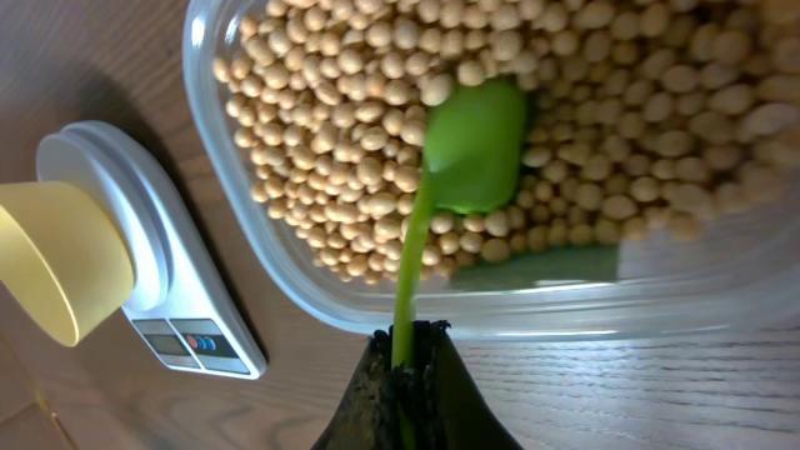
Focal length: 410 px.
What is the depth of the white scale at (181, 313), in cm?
29.9
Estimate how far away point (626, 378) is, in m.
0.171
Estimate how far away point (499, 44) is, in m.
0.099
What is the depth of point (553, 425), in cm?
20.1
